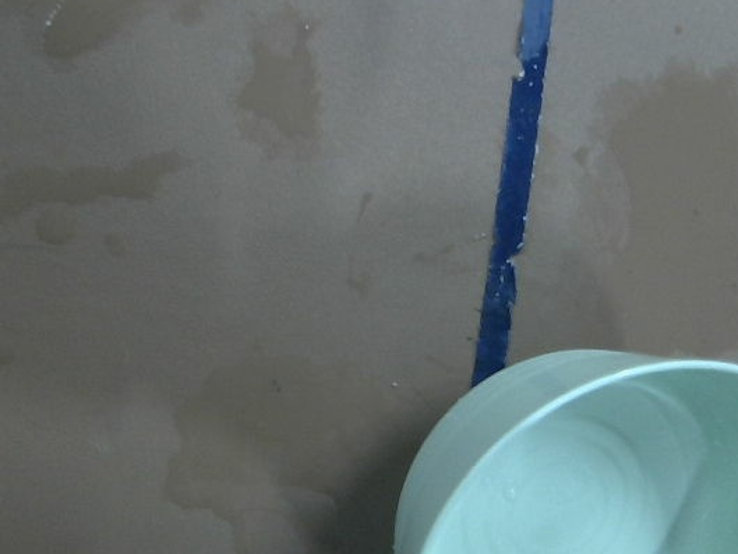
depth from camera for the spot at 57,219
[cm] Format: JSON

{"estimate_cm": 17.3}

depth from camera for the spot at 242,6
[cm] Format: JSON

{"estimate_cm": 17.5}

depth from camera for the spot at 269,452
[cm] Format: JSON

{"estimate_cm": 19.2}

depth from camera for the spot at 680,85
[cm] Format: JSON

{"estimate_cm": 20.5}

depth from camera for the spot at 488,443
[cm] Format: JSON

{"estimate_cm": 15.7}

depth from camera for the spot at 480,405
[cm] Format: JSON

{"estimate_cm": 17.2}

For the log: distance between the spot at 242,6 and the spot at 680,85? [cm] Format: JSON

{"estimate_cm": 13.7}

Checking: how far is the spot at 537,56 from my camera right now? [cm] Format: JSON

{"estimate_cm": 19.4}

